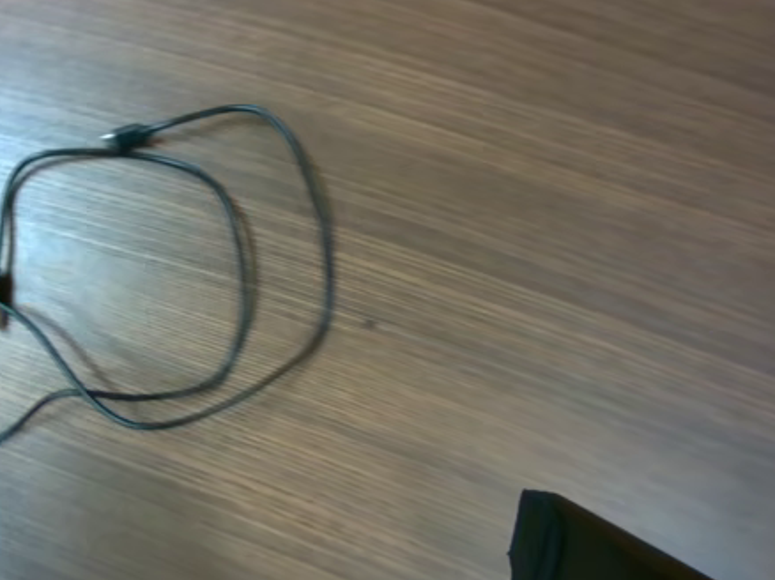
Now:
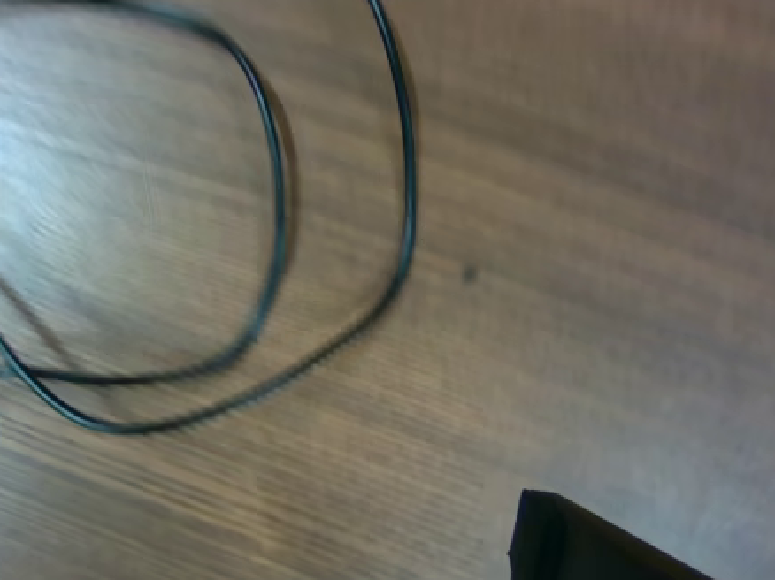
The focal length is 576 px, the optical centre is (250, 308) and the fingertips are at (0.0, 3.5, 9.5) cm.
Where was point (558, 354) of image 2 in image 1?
[430, 375]
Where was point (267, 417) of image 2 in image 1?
[238, 420]
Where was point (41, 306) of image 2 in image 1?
[92, 351]
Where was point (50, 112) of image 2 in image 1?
[97, 226]
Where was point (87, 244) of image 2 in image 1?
[121, 310]
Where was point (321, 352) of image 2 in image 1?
[271, 377]
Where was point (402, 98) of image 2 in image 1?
[319, 213]
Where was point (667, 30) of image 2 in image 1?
[489, 167]
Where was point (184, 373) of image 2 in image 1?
[185, 392]
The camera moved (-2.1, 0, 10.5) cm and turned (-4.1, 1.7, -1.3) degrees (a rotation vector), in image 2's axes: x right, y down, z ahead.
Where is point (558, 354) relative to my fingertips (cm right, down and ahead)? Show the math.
In image 1: (430, 375)
Lens distortion: small
Corrected for the turn = (430, 375) rotated by (4.1, -1.7, 1.3) degrees = (409, 337)
Disparity in x = 409 − 558 = -149 px
Pixels from centre = 409 − 250 = 159 px
Depth = (focal length × move right − pixels from centre × move ahead) / disparity = (576 × (-2.1) − 159 × 10.5) / (-149) = (-1209.6 − 1669.5) / (-149) = -2879.1 / (-149) = 19.3 cm
Right of the camera = (x − centre x) × depth / focal length = (558 − 250) × 19.3 / 576 = 10.3 cm
Down from the camera = (y − centre y) × depth / focal length = (354 − 308) × 19.3 / 576 = 1.5 cm
From the fingertips = (right, down, depth) − fingertips = (10.3, 1.5, 19.3) − (0.0, 3.5, 9.5) = (10.3, -2.0, 9.8) cm
Would closing now pinch that exact spot? no
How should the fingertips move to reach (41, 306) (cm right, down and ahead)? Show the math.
In image 1: (92, 351)
Lens distortion: small
Corrected for the turn = (92, 351) rotated by (4.1, -1.7, 1.3) degrees = (73, 306)
Disparity in x = 73 − 41 = 32 px
Pixels from centre = 73 − 250 = -177 px
Depth = (focal length × move right − pixels from centre × move ahead) / disparity = (576 × (-2.1) − (-177) × 10.5) / 32 = (-1209.6 − (-1858.5)) / 32 = 648.9 / 32 = 20.3 cm
Right of the camera = (x − centre x) × depth / focal length = (41 − 250) × 20.3 / 576 = -7.4 cm
Down from the camera = (y − centre y) × depth / focal length = (306 − 308) × 20.3 / 576 = -0.1 cm
From the fingertips = (right, down, depth) − fingertips = (-7.4, -0.1, 20.3) − (0.0, 3.5, 9.5) = (-7.4, -3.6, 10.8) cm
Would closing now pinch that exact spot? no
